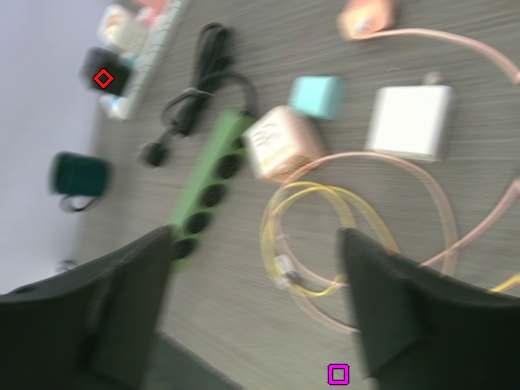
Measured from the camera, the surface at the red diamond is 55.9 cm away.
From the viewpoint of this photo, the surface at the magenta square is 30.4 cm away.
